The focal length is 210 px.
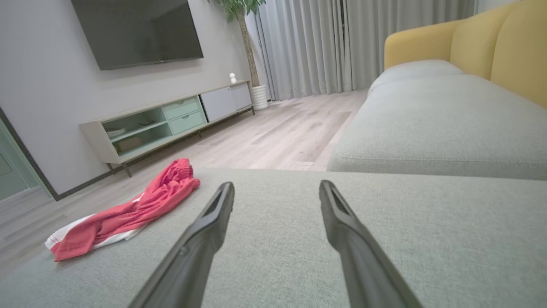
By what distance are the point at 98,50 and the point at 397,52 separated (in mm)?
2820

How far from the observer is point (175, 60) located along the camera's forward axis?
227.9 cm

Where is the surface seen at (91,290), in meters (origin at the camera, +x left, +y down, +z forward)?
(0.239, 0.156, 0.266)

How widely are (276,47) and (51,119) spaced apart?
3.120 metres

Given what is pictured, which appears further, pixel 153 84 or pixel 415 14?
pixel 415 14

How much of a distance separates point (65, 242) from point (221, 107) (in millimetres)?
2400

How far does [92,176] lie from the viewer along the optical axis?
1784 millimetres

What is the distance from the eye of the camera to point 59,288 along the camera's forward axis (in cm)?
28.2

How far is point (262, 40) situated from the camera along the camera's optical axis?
11.568ft

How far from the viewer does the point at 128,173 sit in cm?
176.4

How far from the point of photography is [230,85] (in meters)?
2.651

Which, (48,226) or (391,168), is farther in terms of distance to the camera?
(48,226)

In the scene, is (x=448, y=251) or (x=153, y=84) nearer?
(x=448, y=251)

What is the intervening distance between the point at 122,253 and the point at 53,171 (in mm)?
1937

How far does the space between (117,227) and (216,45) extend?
3.126 metres

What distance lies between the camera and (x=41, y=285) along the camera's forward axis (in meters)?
0.295

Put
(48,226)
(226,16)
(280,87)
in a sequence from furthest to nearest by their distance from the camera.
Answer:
(280,87)
(226,16)
(48,226)

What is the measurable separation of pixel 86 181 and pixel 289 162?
5.716ft

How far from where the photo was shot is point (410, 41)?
208.2cm

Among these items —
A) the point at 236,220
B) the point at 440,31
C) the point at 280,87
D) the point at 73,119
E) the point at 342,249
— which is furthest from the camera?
the point at 280,87

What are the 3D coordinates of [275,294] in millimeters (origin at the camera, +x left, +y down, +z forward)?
(-2, 121, 206)

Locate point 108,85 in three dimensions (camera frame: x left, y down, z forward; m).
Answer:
(1.467, -0.762, 1.834)

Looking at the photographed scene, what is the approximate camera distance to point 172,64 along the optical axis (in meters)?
2.326
